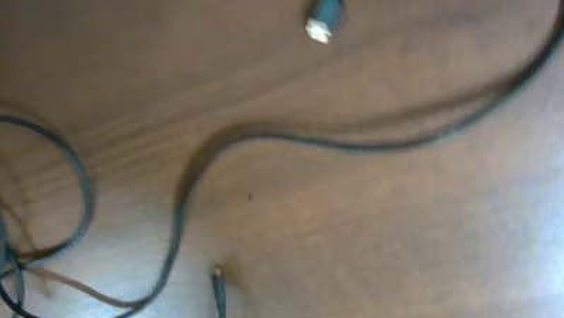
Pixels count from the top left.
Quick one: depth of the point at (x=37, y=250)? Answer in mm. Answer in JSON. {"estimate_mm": 417}
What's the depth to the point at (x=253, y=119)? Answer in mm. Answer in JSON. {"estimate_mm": 329}
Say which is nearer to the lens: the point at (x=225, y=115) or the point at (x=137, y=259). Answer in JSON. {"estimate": "point at (x=225, y=115)"}
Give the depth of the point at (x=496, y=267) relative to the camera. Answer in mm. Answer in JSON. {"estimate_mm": 314}
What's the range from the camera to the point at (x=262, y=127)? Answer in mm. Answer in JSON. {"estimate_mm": 329}
